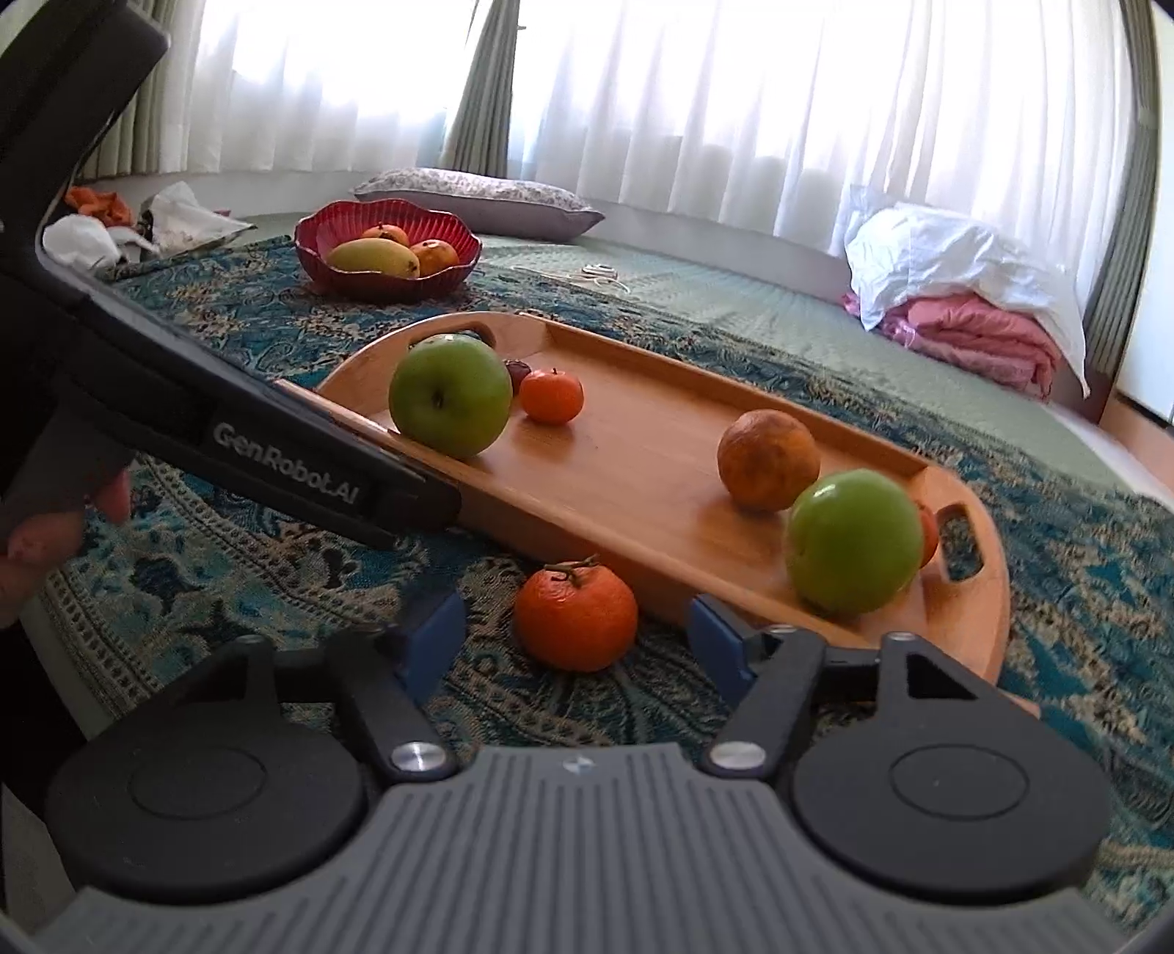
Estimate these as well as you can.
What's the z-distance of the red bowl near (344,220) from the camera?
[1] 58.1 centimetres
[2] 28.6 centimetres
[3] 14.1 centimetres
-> 1
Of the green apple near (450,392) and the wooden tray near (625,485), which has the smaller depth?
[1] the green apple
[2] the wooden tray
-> 1
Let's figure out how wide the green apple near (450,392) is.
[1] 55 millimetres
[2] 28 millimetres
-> 1
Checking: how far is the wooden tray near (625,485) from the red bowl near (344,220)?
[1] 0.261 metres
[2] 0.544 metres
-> 2
